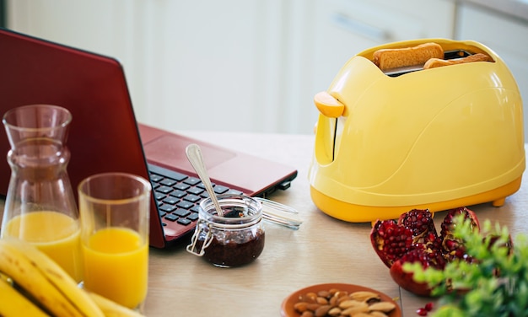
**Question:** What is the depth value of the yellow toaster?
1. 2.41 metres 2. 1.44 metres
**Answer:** 2

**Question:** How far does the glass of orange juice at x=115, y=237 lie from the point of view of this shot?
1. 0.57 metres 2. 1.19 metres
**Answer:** 2

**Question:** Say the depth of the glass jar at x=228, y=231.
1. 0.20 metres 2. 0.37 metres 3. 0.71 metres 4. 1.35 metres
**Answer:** 4

